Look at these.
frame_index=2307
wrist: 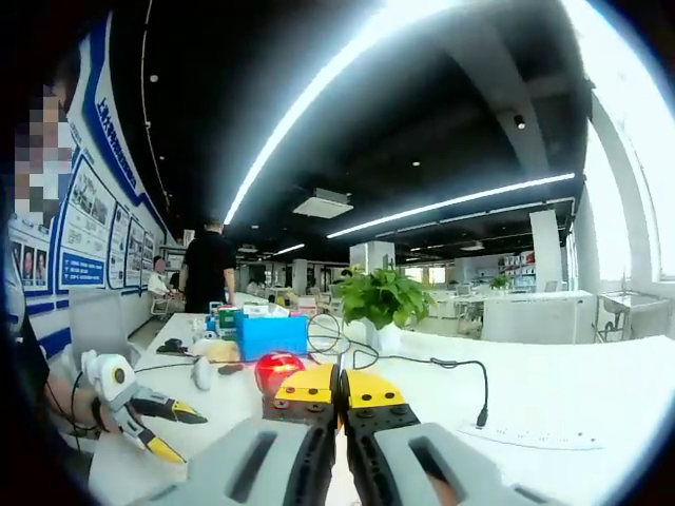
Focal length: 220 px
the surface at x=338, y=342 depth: 3 ft
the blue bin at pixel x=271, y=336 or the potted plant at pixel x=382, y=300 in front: the blue bin
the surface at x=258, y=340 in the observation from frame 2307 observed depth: 2 ft
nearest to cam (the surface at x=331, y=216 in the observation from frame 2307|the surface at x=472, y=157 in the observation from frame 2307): the surface at x=472, y=157 in the observation from frame 2307
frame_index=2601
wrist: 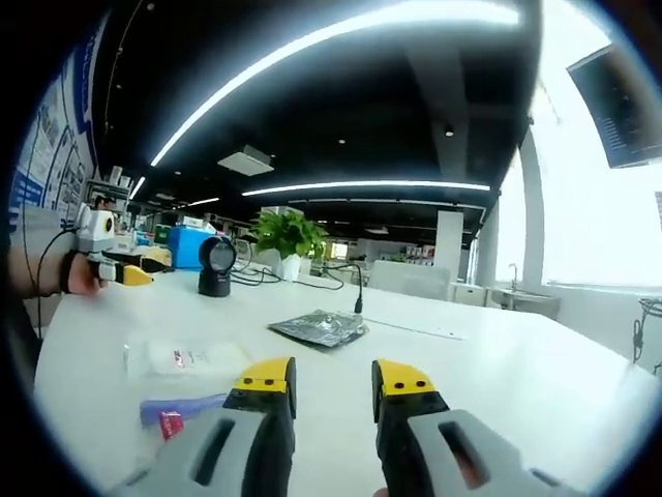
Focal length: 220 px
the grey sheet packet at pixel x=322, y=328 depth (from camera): 1 ft
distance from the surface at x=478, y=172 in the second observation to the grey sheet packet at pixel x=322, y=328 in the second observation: 13 ft
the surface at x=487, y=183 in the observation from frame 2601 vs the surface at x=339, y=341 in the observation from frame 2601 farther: the surface at x=487, y=183 in the observation from frame 2601
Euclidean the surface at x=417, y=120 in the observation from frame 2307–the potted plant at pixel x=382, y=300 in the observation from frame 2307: 7 ft
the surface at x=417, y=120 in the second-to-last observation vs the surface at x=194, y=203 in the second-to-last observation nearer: the surface at x=417, y=120 in the second-to-last observation
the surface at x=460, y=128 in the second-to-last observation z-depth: 7 ft
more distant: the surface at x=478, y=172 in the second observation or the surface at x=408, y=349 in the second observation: the surface at x=478, y=172 in the second observation
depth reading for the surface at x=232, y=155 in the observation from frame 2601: 11 ft
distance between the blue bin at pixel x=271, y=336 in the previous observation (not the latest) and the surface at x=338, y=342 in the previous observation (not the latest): 1 ft
